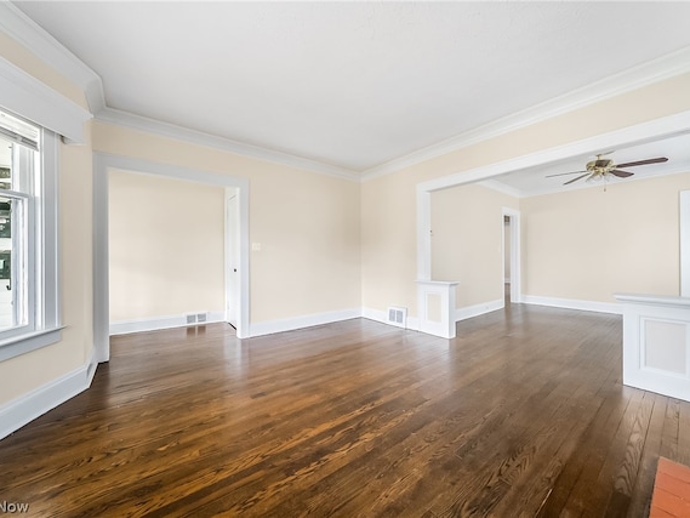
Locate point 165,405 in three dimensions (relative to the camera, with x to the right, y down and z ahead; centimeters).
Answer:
(-137, 111, 215)

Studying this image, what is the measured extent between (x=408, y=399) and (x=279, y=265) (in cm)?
274

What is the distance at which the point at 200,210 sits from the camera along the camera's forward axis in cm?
473

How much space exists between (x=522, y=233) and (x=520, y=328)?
3200 millimetres

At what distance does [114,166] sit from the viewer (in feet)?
10.0

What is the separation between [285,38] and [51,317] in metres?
2.67

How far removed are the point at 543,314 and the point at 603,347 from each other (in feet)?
6.58

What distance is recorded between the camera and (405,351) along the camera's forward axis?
134 inches

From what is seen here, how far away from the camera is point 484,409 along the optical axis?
2.10 m

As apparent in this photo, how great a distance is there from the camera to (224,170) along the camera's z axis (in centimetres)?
378

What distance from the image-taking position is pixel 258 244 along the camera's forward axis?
408cm

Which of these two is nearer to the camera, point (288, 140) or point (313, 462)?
point (313, 462)

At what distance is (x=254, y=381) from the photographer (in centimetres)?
257

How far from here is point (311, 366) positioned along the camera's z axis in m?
2.91

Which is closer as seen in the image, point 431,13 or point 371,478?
point 371,478

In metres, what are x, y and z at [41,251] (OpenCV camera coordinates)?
(-2.21, -0.05, 2.05)

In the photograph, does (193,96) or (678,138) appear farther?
(678,138)

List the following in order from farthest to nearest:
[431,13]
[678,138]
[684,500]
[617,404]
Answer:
1. [678,138]
2. [617,404]
3. [431,13]
4. [684,500]

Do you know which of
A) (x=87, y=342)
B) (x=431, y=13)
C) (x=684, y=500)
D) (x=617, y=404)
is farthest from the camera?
(x=87, y=342)

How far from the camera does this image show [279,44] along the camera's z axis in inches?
81.5

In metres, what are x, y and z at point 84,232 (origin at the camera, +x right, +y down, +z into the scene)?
(-2.31, -0.24, 2.50)

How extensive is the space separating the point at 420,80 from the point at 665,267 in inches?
225

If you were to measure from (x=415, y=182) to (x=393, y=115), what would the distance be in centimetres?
138
